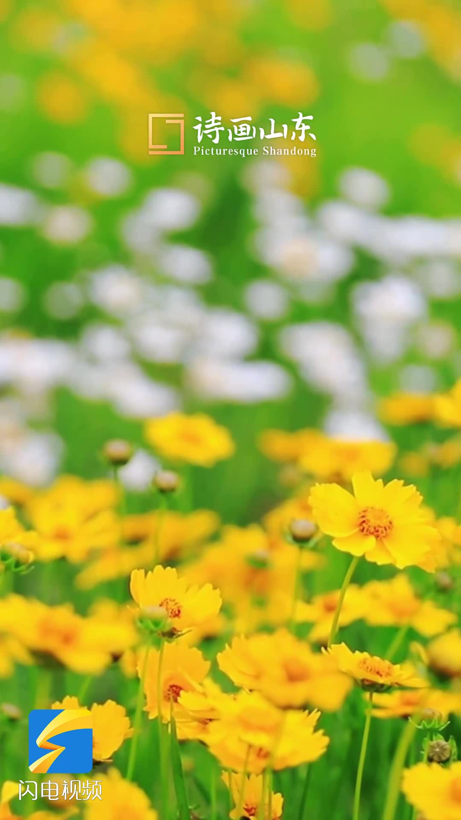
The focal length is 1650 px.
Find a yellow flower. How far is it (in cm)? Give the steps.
Position in the image: (284, 672)
Edges: (224, 650), (348, 691)
Size in pixels = √((348 - 224)² + (691 - 650)²) = 131 px
True size ≈ 5.3 cm
Depth = focal length · true size / size in pixels = 1650 · 5.3 / 131 = 66.8 cm
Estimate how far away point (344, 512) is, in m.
0.783
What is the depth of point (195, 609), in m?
0.751
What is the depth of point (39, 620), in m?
0.694
